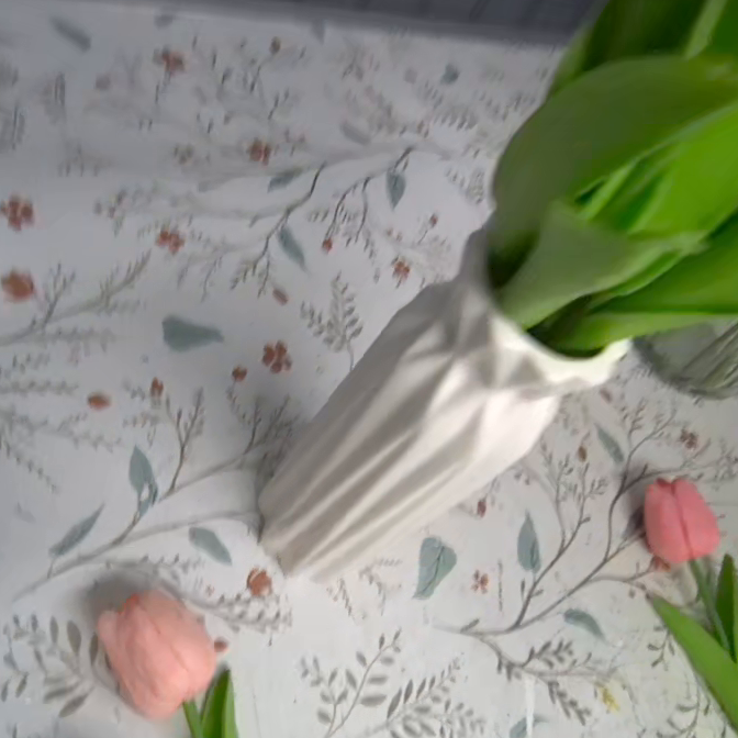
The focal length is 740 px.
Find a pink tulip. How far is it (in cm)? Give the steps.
Pixel: (156, 641)
Edges: (125, 602), (189, 700)
Apparent size = sqrt((189 - 125)^2 + (700 - 602)^2) = 117 px
Physical size ≈ 4.0 cm
Distance = focal length * physical size / apparent size = 740 * 4.0 / 117 = 25.3 cm
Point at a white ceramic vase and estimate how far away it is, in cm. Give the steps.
Pixel: (449, 399)
Edges: (360, 360), (483, 485)
Apparent size = sqrt((483 - 360)^2 + (485 - 360)^2) = 175 px
Physical size ≈ 5.3 cm
Distance = focal length * physical size / apparent size = 740 * 5.3 / 175 = 22.4 cm
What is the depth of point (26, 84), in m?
0.40
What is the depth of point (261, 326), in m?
0.38
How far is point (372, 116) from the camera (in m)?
0.49
